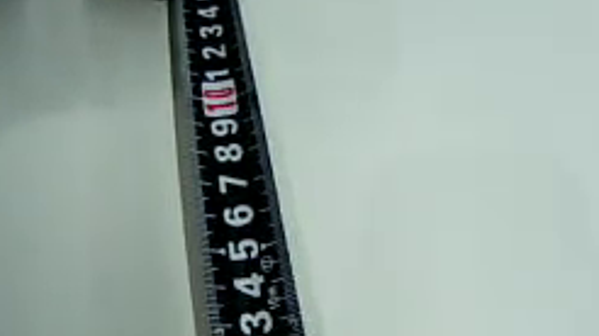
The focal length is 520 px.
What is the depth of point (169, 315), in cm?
13.9
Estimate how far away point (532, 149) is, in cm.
15.9
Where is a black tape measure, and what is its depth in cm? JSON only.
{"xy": [249, 305], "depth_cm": 12.7}
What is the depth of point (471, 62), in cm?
17.6
